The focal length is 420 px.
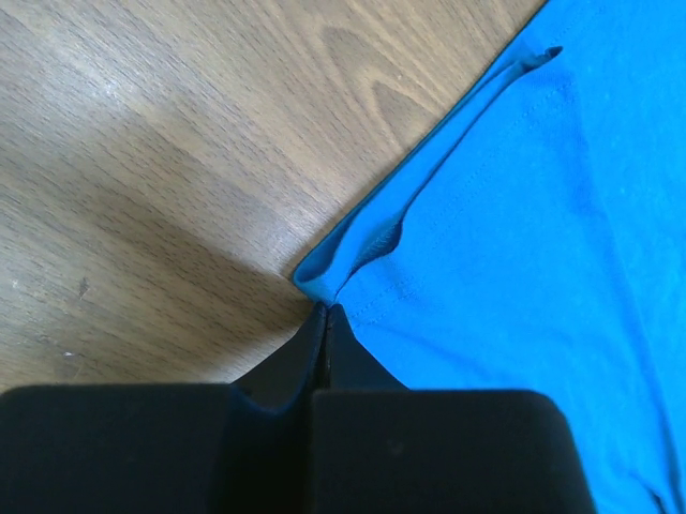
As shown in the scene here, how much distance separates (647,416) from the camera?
0.28 metres

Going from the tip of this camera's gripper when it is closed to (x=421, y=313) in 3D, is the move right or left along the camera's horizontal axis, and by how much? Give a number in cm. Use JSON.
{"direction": "right", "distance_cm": 3.7}

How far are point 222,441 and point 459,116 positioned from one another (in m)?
0.15

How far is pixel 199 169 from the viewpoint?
0.12 metres

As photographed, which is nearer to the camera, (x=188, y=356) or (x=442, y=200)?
(x=188, y=356)

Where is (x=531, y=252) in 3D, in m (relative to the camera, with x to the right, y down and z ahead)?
(0.086, -0.005, 0.194)

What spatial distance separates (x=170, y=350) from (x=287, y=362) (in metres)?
0.06

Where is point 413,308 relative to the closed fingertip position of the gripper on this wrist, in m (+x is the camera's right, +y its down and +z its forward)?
(0.034, 0.000, 0.020)

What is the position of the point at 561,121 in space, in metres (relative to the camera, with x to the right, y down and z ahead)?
(0.095, -0.062, 0.183)

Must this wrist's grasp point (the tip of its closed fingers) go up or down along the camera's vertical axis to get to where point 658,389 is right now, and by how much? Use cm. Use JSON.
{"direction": "down", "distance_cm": 6.7}

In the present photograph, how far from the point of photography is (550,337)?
0.702ft

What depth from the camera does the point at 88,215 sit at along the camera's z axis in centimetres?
11.5

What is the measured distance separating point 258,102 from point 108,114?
4.2 centimetres

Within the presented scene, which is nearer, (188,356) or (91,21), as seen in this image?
(91,21)

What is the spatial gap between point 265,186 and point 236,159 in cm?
1.2

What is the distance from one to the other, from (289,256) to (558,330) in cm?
15.2

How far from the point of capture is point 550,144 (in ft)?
0.60

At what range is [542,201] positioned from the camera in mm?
190

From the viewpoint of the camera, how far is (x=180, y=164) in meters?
0.12

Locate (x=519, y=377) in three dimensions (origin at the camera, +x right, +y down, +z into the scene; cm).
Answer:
(8.7, 5.8, 21.0)

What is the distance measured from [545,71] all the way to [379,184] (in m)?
0.09

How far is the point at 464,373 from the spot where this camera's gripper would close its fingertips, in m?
0.08

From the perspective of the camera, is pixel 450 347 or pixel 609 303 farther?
pixel 609 303

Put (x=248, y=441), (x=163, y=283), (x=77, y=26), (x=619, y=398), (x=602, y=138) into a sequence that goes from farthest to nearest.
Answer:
(x=619, y=398) > (x=602, y=138) > (x=163, y=283) > (x=77, y=26) > (x=248, y=441)

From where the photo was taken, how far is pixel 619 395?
0.844 feet

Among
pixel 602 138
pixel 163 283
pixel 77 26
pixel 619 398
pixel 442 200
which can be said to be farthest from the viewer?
pixel 619 398

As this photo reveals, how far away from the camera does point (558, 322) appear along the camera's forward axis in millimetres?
214
